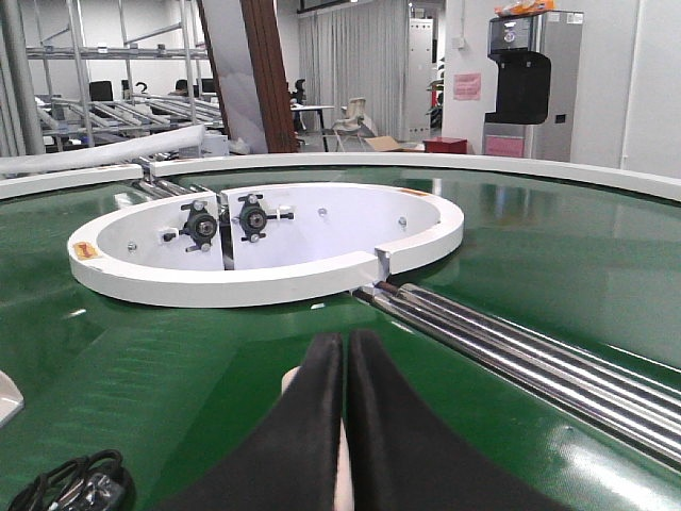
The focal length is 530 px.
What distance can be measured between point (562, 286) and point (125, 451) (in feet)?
1.763

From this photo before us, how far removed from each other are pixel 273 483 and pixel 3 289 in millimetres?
793

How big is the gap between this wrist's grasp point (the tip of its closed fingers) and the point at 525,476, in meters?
0.301

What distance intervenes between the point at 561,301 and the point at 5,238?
3.041 ft

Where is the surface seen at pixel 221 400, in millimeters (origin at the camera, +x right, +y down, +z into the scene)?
(-102, 142, 453)

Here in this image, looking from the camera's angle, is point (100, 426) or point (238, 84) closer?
point (100, 426)

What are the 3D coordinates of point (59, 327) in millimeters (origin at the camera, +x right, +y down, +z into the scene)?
(-316, 103, 595)

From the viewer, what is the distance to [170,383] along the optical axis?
480 mm

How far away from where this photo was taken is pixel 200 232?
3.497ft

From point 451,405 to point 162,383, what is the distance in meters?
0.258

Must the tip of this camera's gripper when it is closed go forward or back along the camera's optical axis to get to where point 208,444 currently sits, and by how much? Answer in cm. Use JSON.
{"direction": "forward", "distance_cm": 28.0}

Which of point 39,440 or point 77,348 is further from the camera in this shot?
point 77,348

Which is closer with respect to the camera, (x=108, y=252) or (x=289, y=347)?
(x=289, y=347)

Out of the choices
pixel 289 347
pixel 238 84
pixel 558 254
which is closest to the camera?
pixel 289 347

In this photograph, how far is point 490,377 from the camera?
0.479 metres

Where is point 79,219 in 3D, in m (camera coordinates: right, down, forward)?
(-0.533, -0.033, 1.081)

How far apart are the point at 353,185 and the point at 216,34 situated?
1.424 m

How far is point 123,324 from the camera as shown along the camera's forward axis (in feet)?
1.968

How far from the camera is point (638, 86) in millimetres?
3282

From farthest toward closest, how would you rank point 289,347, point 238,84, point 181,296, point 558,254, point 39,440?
point 238,84
point 558,254
point 181,296
point 289,347
point 39,440

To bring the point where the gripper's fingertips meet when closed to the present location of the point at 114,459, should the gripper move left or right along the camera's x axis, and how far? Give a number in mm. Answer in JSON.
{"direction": "left", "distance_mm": 158}

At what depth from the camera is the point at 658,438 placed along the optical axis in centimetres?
39.2

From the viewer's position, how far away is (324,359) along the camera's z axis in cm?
10.3

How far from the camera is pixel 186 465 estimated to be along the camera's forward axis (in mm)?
381

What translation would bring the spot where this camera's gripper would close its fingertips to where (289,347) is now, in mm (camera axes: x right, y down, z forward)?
(-52, 84, 419)

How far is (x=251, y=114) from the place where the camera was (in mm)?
2202

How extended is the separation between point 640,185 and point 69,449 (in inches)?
47.89
